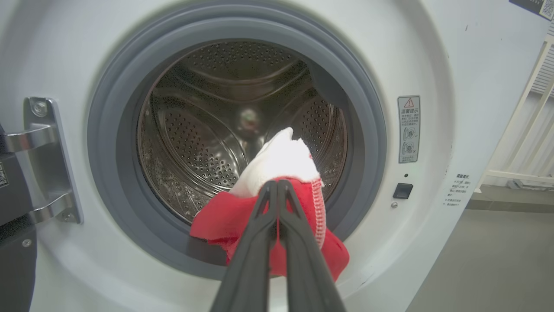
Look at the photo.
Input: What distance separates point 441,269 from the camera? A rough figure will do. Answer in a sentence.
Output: The camera is separated from point 441,269 by 82 cm.
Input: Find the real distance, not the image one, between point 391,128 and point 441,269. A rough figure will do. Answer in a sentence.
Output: distance from point 391,128 to point 441,269 is roughly 89 cm
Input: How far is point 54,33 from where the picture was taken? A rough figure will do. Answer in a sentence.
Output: The z-distance from the camera to point 54,33 is 16 cm.
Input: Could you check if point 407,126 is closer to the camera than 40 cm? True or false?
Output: True.
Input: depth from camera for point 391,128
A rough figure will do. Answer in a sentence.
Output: Along the camera's viewing axis, point 391,128 is 24 cm out.
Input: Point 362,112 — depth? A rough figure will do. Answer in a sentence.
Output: In camera coordinates, point 362,112 has a depth of 23 cm.
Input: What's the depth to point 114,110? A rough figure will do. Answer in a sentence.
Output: From the lens, point 114,110 is about 20 cm away.
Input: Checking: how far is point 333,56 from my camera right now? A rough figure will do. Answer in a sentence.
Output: Point 333,56 has a depth from the camera of 20 cm.
